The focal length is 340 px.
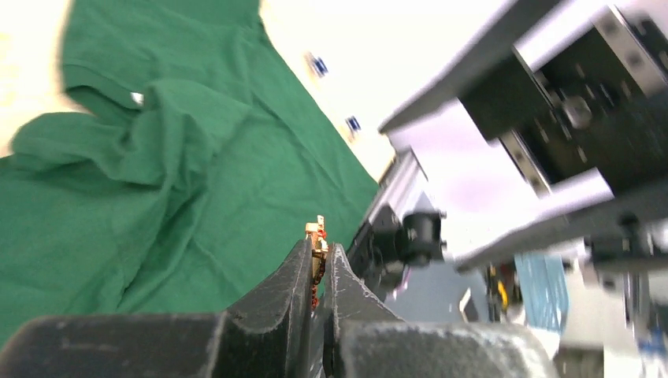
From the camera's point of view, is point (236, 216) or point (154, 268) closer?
point (154, 268)

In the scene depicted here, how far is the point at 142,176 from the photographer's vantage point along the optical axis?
0.280 m

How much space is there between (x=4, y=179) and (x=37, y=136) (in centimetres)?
5.5

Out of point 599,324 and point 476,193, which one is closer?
point 476,193

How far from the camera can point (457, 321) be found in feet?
2.697

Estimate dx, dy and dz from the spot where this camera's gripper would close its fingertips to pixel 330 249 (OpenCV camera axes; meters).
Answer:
(0.004, -0.003, -0.021)

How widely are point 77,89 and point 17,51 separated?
2.17 inches

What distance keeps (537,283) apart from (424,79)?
700mm

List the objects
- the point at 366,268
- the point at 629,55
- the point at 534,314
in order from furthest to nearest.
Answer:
the point at 534,314
the point at 366,268
the point at 629,55

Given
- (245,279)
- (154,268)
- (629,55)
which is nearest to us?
(629,55)

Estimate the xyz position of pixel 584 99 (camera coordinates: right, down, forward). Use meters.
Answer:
(0.135, -0.050, 0.185)

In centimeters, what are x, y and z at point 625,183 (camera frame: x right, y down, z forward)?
(15.0, -0.4, 17.5)

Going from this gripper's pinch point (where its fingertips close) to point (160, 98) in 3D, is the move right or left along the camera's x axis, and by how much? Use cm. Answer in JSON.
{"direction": "left", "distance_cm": 15.0}

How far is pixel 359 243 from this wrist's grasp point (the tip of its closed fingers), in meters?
0.471

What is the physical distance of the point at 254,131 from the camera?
0.502 m

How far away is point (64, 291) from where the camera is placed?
266 mm

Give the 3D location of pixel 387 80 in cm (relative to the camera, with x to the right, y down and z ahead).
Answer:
(10.9, -24.4, 75.5)

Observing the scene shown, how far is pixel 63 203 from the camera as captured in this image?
285 millimetres

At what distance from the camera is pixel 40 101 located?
32.4 cm

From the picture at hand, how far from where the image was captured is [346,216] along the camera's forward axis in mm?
614

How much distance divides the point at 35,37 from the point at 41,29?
0.038 feet

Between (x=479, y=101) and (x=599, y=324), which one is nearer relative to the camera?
(x=479, y=101)

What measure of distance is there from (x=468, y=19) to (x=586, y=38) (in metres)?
0.506

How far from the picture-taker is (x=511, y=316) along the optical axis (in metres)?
1.133

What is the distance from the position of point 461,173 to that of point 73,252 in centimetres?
75.3

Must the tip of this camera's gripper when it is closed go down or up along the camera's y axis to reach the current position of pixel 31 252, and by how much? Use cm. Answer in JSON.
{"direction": "down", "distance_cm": 2.3}

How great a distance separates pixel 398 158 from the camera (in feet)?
2.681
